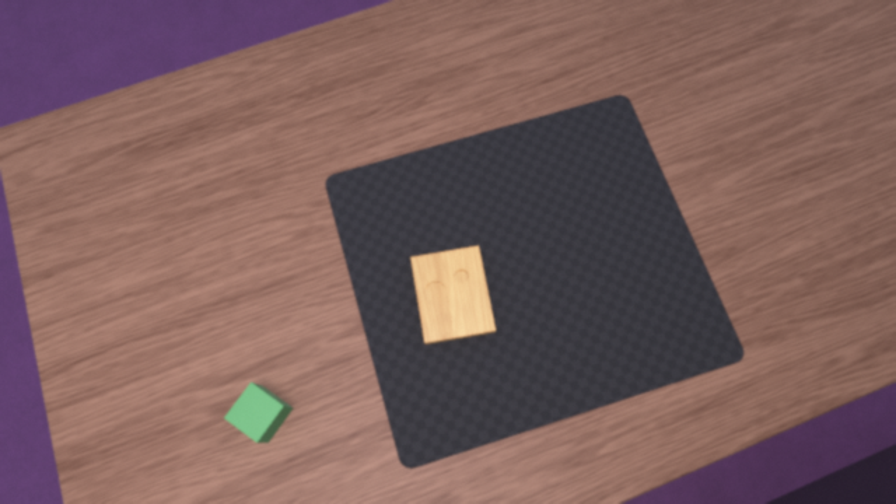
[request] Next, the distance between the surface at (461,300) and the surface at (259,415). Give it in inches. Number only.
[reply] 10.3
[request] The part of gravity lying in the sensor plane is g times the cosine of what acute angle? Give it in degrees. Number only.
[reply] 72
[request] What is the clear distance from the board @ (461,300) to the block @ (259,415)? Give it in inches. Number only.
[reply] 6.7
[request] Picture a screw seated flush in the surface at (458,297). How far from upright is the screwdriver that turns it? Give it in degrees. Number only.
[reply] 0
